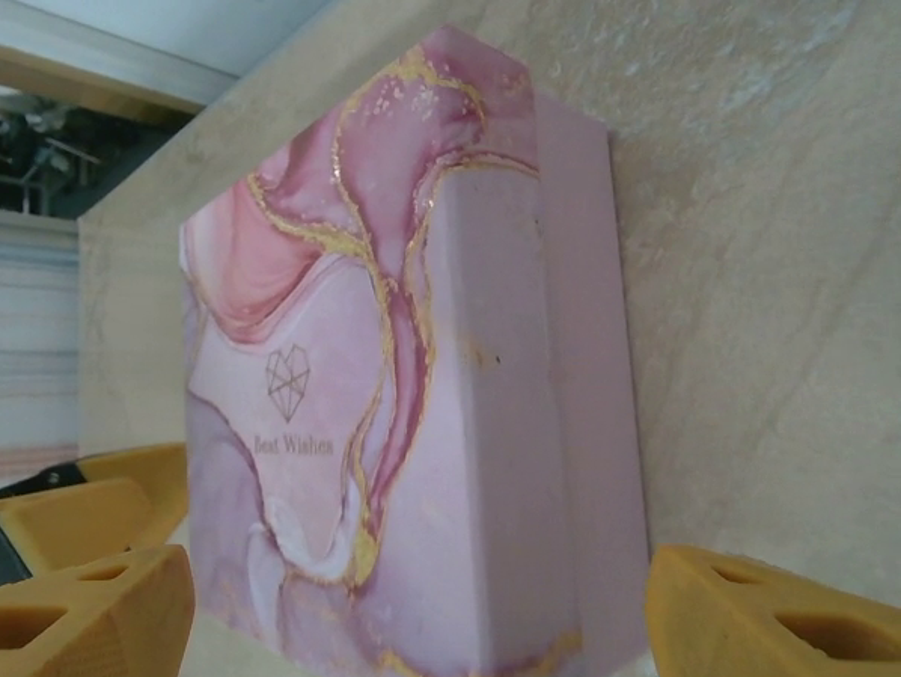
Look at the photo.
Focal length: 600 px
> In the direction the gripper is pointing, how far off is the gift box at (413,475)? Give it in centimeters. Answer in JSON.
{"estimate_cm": 3.4}
